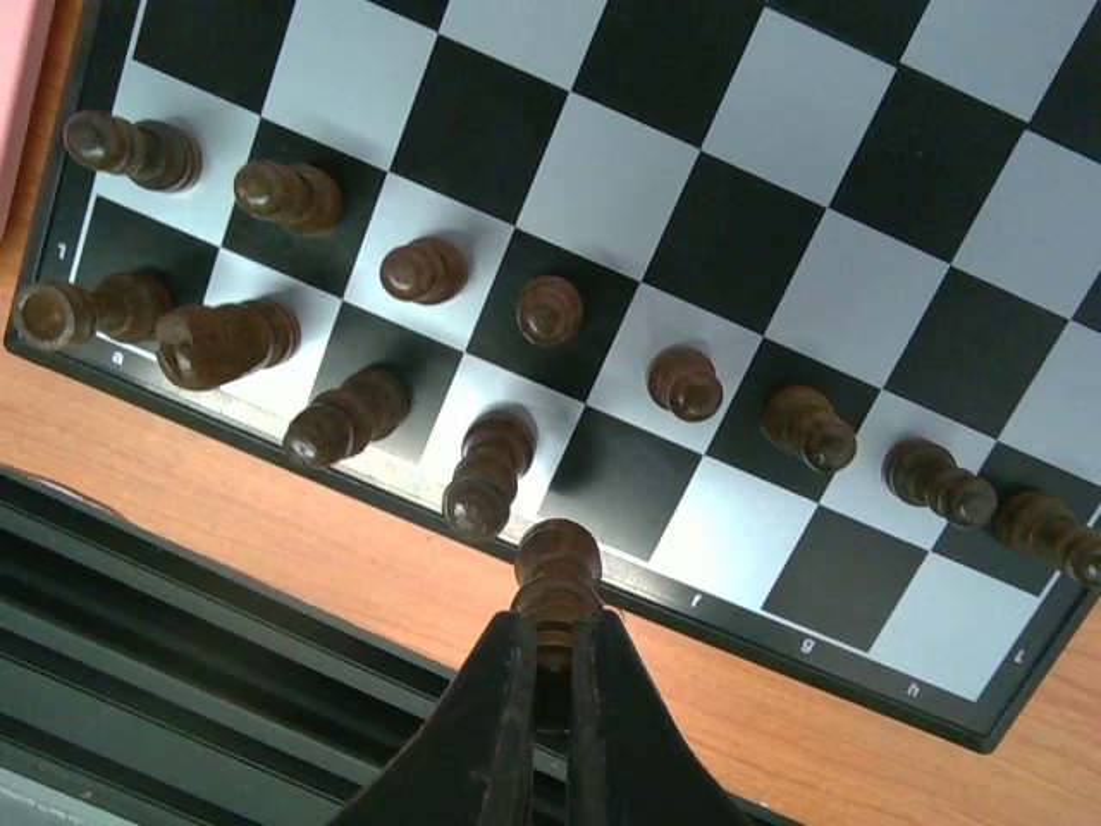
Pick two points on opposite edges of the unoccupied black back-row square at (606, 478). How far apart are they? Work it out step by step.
True size ≈ 3.1 cm
Endpoints: (563, 459), (675, 509)
Size in pixels = √((675 − 563)² + (509 − 459)²) = 123 px
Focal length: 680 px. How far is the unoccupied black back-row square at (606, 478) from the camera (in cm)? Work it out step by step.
Distance = focal length × true size ÷ size in pixels = 680 × 3.1 ÷ 123 = 17.1 cm
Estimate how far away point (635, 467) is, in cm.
16.7
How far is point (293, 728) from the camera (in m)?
0.211
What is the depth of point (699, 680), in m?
0.198
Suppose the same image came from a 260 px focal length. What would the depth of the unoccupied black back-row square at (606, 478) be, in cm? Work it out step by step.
Distance = focal length × true size ÷ size in pixels = 260 × 3.1 ÷ 123 = 6.6 cm
